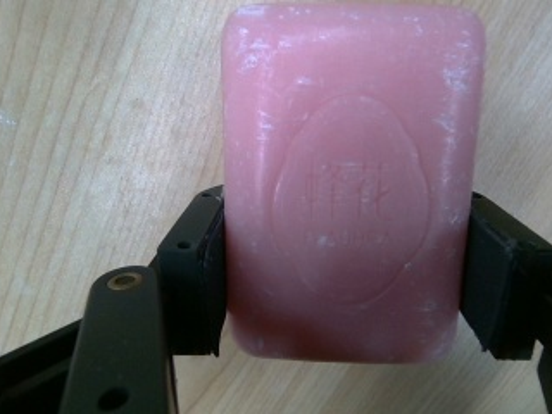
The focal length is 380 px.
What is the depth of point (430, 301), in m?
0.08
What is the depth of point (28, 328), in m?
0.12
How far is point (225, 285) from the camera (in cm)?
8.0
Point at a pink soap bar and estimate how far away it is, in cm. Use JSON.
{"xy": [352, 78], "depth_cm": 6.7}
